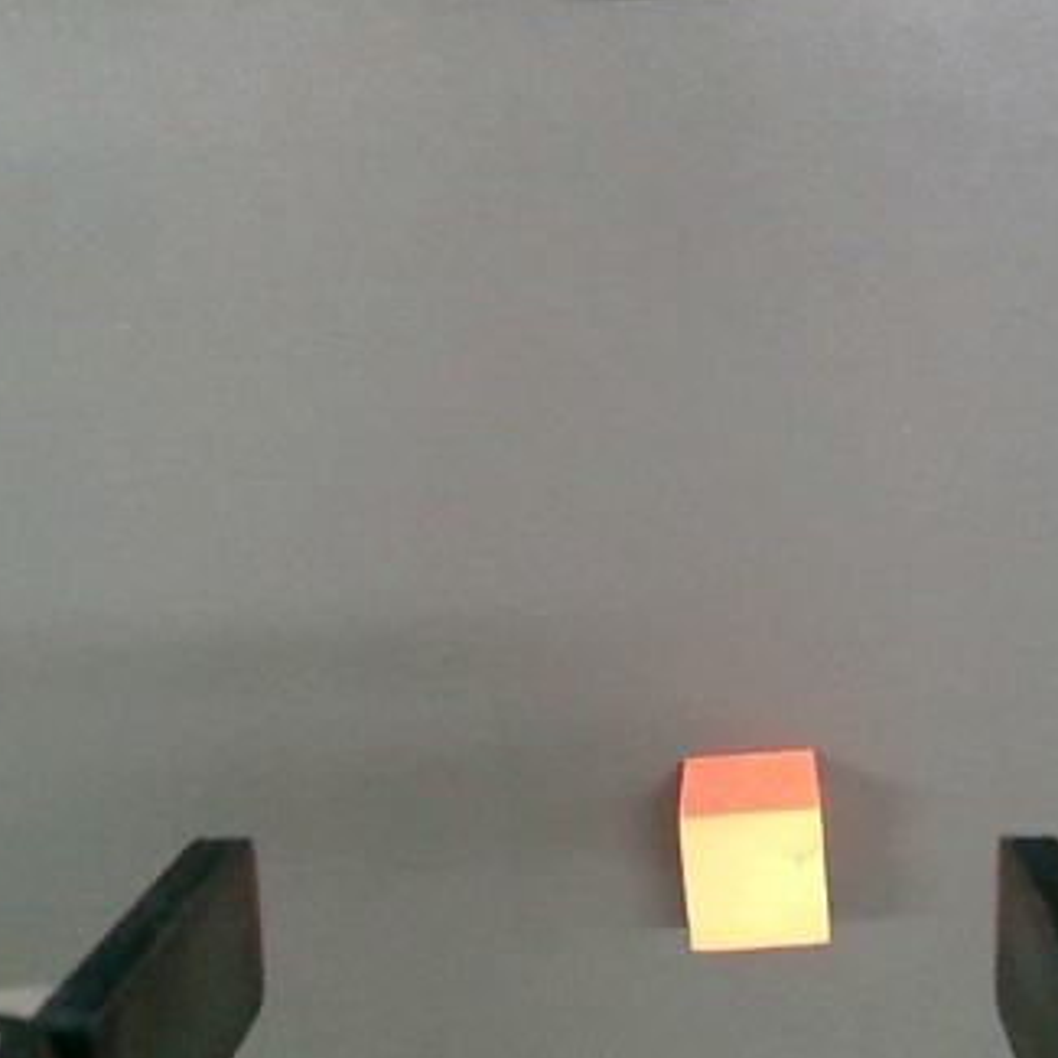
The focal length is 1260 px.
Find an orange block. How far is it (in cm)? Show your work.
Pixel: (747, 805)
Opposite edges: (745, 753), (759, 944)
Span in pixels = √((759 − 745)² + (944 − 753)²) = 192 px
Real span ≈ 8.2 cm
Distance = focal length × real span / span in pixels = 1260 × 8.2 / 192 = 53.8 cm
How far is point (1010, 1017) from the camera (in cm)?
14.4
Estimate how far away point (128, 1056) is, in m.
0.119
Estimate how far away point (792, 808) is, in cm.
53.3
